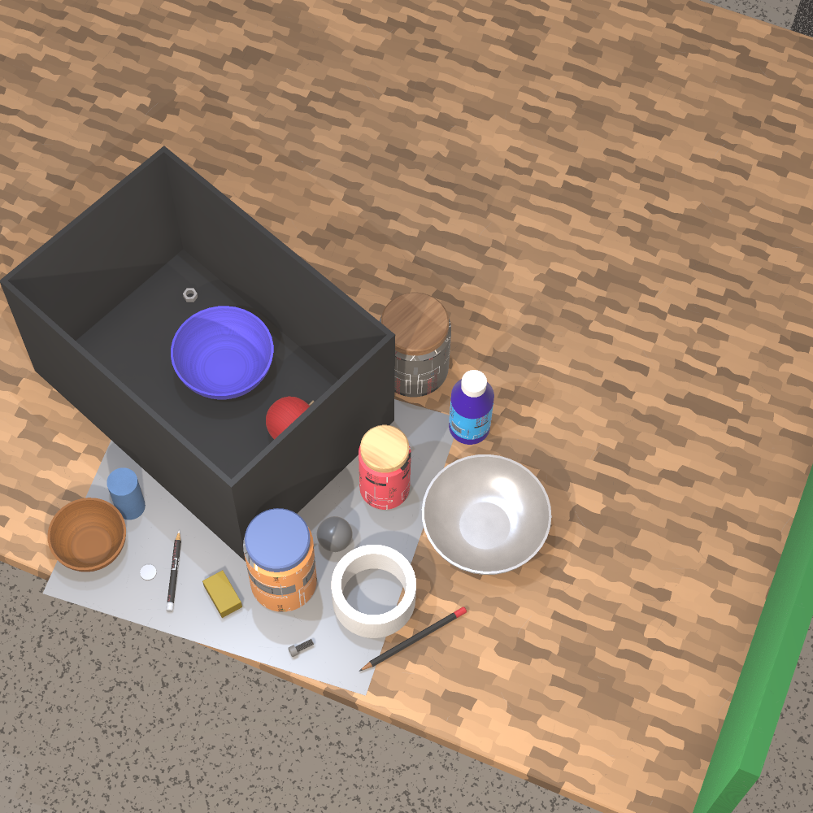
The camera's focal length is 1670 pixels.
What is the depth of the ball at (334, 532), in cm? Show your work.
Physical size ≈ 4.1 cm
Edge pixels: (334, 516), (334, 551)
Size in pixels = 551 − 516 = 35 px
Depth = focal length × physical size / size in pixels = 1670 × 4.1 / 35 = 195.6 cm
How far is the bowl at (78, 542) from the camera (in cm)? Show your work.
Physical size ≈ 9.1 cm
Edge pixels: (59, 562), (114, 507)
Size in pixels = √((114 − 59)² + (562 − 507)²) = 78 px
Depth = focal length × physical size / size in pixels = 1670 × 9.1 / 78 = 194.8 cm
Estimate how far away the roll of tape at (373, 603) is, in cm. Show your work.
Physical size ≈ 10.8 cm
Edge pixels: (373, 545), (373, 637)
Size in pixels = 637 − 545 = 92 px
Depth = focal length × physical size / size in pixels = 1670 × 10.8 / 92 = 196.0 cm
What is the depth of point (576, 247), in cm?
220.6
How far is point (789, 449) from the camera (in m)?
2.076
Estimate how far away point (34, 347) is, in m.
2.022
